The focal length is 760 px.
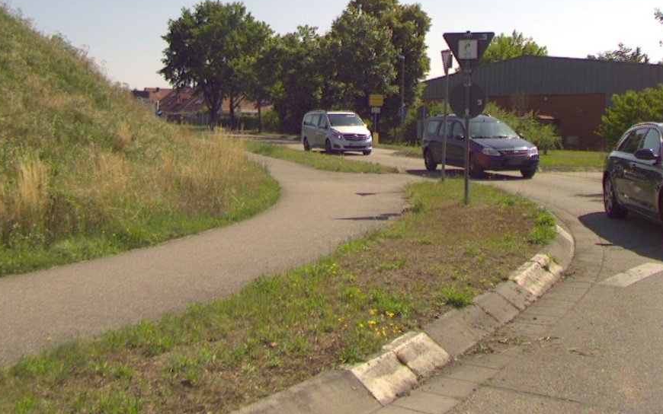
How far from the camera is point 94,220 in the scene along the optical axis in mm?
8832

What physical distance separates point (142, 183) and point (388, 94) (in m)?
45.8

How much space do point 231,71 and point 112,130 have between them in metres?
63.2

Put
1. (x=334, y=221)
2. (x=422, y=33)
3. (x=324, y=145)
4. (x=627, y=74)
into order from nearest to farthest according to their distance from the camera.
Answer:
1. (x=334, y=221)
2. (x=324, y=145)
3. (x=627, y=74)
4. (x=422, y=33)

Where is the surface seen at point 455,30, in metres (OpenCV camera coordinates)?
(2.06, -2.85, 12.75)

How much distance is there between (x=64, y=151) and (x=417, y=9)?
162ft

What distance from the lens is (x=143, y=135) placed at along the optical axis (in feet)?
46.8

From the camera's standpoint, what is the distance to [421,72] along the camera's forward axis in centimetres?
5752

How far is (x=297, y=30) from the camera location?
2880 inches

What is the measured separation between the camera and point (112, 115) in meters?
15.4

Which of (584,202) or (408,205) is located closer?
(408,205)

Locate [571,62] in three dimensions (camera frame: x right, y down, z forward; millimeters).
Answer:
(17028, -10127, 56123)

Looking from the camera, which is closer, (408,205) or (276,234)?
(276,234)

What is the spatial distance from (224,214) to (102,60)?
10119 mm

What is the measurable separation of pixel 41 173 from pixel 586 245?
6965 millimetres

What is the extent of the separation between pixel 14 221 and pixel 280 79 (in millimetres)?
52646

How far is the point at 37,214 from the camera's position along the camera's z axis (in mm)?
8213

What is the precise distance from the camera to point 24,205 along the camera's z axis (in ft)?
26.5

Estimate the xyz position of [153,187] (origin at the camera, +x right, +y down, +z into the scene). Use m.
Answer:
(-2.48, -0.25, 10.35)

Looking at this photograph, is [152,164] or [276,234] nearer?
[276,234]

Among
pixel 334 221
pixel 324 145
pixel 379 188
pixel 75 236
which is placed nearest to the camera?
pixel 75 236

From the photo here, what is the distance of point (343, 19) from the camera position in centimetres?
5019

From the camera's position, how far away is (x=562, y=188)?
17403 mm
